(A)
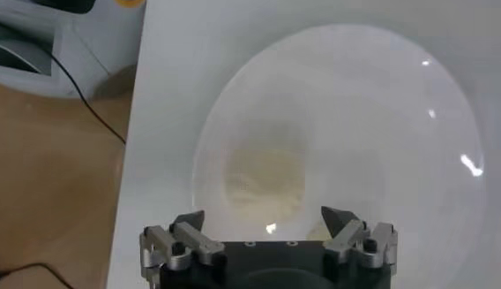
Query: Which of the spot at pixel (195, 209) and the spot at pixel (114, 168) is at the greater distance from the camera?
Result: spot at pixel (114, 168)
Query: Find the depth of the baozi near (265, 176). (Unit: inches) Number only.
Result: 11.9
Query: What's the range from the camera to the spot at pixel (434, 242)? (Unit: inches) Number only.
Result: 13.0
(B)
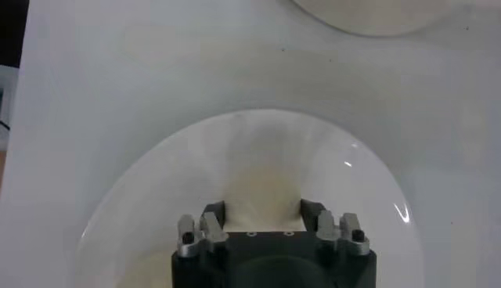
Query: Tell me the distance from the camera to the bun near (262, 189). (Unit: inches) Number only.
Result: 9.2
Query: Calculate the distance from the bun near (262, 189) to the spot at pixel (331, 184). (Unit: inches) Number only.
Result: 2.7
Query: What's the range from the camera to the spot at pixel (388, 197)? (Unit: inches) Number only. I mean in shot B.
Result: 9.6
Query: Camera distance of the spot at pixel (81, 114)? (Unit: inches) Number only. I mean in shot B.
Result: 8.5
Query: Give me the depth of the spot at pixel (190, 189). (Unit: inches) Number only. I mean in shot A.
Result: 11.7
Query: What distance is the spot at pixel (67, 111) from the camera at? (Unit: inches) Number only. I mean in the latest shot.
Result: 8.4
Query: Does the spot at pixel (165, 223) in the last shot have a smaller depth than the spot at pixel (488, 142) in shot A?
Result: Yes
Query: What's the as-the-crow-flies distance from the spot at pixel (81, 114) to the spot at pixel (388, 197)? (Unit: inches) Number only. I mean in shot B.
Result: 11.3
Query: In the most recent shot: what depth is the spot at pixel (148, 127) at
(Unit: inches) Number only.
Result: 8.9
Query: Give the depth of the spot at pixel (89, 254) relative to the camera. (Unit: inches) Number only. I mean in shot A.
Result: 38.3
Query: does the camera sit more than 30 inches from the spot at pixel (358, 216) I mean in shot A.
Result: No
